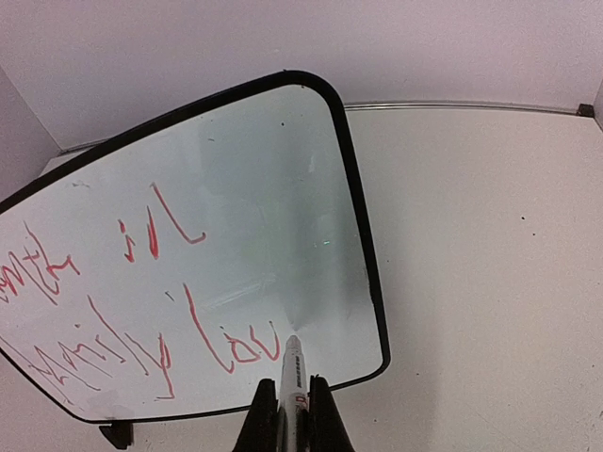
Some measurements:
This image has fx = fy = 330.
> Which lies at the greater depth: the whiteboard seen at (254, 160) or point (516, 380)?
That would be point (516, 380).
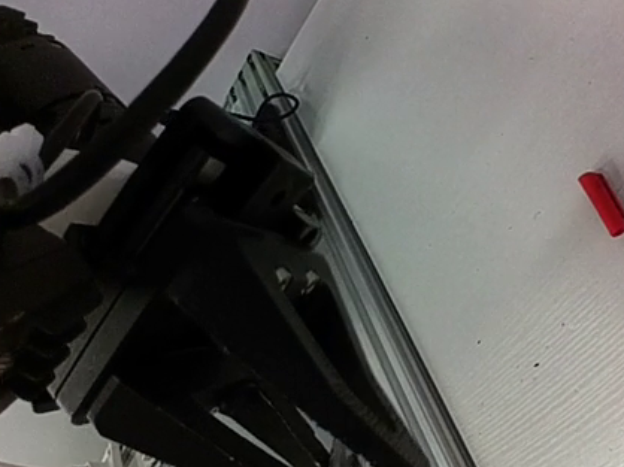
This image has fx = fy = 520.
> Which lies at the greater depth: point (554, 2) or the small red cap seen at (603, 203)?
That would be point (554, 2).
